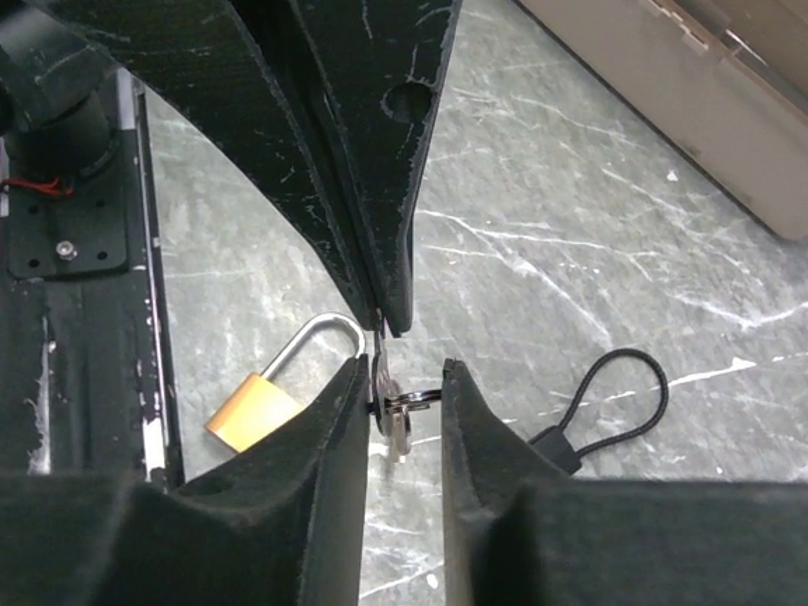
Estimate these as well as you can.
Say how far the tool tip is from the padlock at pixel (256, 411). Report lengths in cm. 25.4 centimetres.
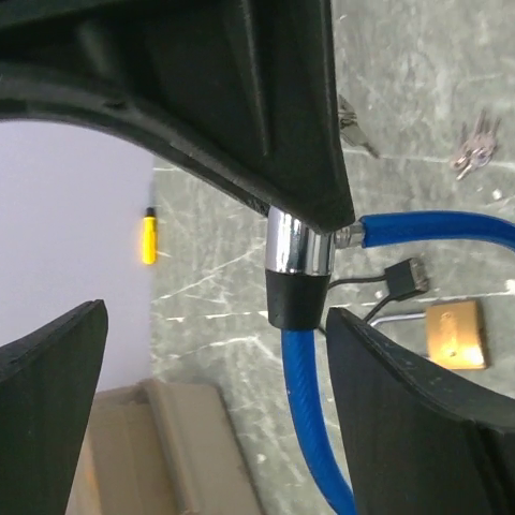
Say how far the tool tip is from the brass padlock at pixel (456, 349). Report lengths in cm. 31.5 centimetres.
